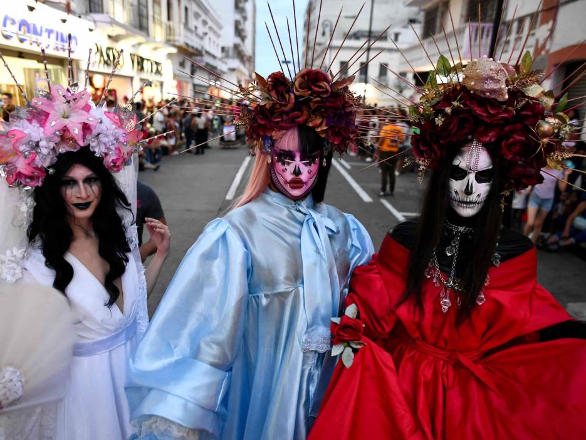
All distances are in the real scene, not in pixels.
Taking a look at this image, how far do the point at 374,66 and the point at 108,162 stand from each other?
157 ft

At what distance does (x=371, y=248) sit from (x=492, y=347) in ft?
2.62

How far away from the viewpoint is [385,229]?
7.22 m

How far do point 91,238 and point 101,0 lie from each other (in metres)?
18.2

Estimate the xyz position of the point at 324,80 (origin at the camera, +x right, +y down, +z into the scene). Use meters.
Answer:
(0.14, -0.62, 1.86)

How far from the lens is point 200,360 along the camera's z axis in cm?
170

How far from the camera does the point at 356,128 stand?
202 cm

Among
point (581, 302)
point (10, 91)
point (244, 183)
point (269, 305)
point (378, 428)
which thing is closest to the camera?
point (378, 428)

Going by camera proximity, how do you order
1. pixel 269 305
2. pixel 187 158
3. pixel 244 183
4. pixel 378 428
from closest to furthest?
pixel 378 428 → pixel 269 305 → pixel 244 183 → pixel 187 158

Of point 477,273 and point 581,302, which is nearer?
point 477,273

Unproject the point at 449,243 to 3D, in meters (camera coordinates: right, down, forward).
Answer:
(0.66, 0.10, 1.77)

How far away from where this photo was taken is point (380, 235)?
6.86 meters

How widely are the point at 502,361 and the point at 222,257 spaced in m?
1.19

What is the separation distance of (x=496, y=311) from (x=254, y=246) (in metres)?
1.00

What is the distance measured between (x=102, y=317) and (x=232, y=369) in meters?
0.62

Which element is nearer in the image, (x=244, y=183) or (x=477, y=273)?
(x=477, y=273)

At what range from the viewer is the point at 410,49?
24.3 m

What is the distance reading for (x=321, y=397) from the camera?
1890 mm

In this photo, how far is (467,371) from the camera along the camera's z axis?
1.63 metres

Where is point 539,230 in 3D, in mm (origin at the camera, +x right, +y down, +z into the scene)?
(3814, 157, 6529)

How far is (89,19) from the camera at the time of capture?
14936mm

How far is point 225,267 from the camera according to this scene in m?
1.78
